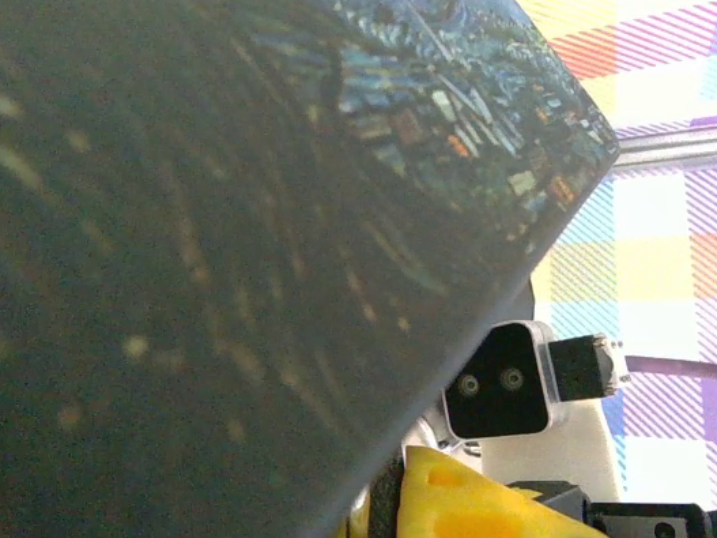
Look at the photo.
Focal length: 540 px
From the camera, how far is the padlock at x=385, y=516? Measure in cm. Number only.
7.2
Camera-to-point x=127, y=337 range? Measure in cm. Number only.
4.2
Say which is nearer to the lens: point x=453, y=480 or point x=661, y=275.
point x=453, y=480
Measure the padlock at x=385, y=516 to point x=689, y=64, straight line. Measure in cm. Number only.
68.1
What is the direct line distance between point x=509, y=338 and point x=661, y=275? Measure in cm. Number only.
62.5
Quick check: how far is point x=453, y=480 from point x=127, y=337? Measure in cm. Number only.
5.6
